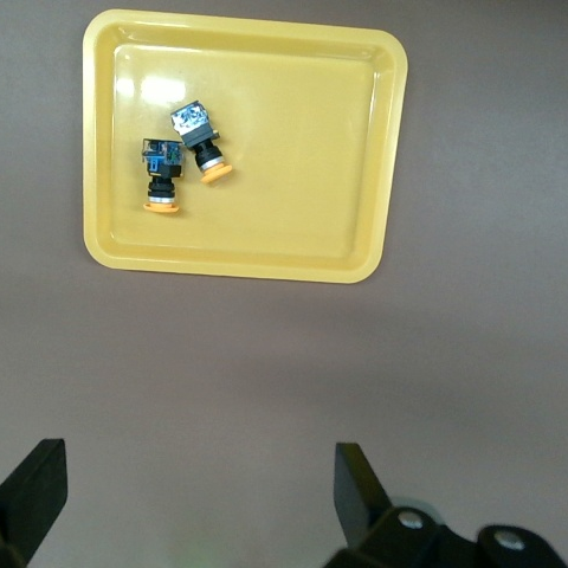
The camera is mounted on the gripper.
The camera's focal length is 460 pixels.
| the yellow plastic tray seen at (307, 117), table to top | 1 inch |
